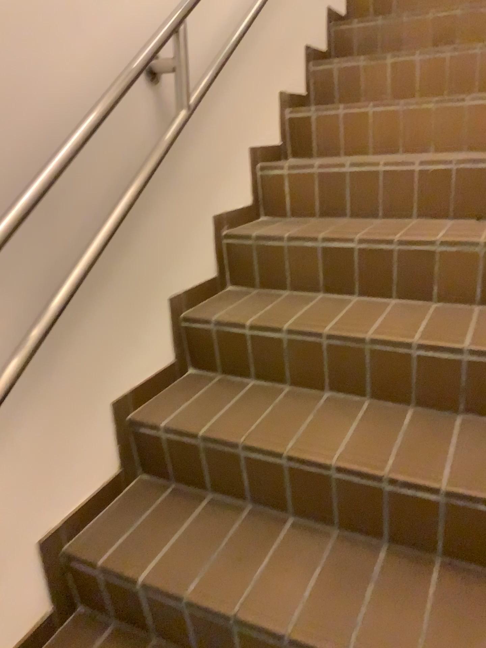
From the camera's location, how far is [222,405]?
1.39 metres

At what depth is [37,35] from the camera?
1.01 meters

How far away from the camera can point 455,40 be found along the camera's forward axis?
2.14 metres

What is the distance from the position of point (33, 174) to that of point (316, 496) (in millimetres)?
873

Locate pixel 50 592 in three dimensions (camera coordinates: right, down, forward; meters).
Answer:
(-0.41, 0.60, 1.18)

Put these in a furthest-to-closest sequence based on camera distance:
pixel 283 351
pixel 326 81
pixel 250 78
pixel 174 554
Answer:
pixel 326 81, pixel 250 78, pixel 283 351, pixel 174 554

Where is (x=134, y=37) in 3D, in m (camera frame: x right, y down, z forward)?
(-0.25, -0.65, 1.26)

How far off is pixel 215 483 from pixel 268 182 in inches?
41.6

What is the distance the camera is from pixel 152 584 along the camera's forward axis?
108 cm

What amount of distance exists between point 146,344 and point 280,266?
1.62 feet

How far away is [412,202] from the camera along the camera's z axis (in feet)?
5.48

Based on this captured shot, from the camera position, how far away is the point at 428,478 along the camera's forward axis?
104 cm

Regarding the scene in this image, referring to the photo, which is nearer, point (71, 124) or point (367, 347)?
point (71, 124)

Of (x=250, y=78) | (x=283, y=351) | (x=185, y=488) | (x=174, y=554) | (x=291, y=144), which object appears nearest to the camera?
(x=174, y=554)

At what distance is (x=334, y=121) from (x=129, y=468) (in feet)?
4.84

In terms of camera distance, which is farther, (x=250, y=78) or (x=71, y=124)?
(x=250, y=78)

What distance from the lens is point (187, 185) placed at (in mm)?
1521

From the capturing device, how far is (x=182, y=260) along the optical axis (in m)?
1.54

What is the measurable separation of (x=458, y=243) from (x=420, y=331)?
0.94 ft

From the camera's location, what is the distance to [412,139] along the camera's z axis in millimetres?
1882

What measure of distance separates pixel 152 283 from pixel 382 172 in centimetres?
83

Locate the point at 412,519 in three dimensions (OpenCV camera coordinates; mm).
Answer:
(342, 405, 1088)

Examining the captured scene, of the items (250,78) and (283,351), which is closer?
(283,351)
